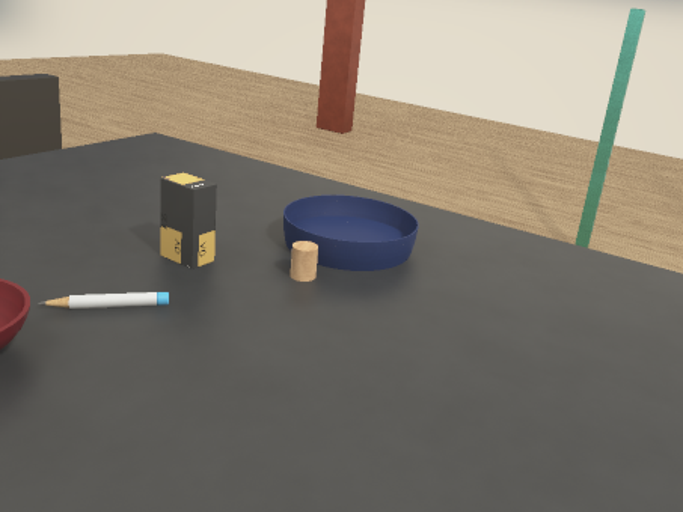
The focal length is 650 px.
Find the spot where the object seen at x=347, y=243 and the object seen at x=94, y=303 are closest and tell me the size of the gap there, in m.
0.14 m

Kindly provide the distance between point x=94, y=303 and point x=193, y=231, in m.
0.10 m

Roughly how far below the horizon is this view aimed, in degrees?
23°

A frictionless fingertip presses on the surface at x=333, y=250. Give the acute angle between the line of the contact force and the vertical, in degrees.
84°

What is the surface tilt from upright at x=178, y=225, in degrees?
0°

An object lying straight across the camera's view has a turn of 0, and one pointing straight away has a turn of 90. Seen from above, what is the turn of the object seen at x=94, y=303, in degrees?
15°

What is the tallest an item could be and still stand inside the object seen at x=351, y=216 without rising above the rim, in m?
0.02 m

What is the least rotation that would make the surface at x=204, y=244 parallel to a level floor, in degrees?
90°

